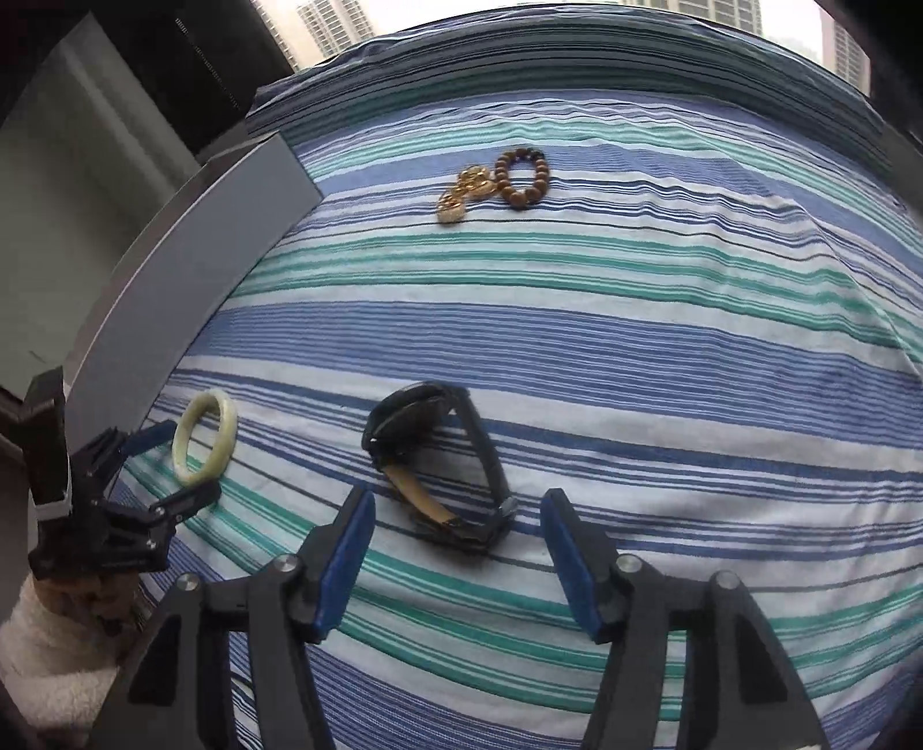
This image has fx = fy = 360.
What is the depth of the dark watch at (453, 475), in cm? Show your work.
Physical size ≈ 7.4 cm
Edges: (396, 391), (497, 540)
Size in pixels = √((497 - 396)² + (540 - 391)²) = 180 px
Depth = focal length × physical size / size in pixels = 360 × 7.4 / 180 = 14.8 cm
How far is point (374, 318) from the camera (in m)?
0.214
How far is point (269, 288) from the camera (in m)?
0.275
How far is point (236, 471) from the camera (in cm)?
19.6
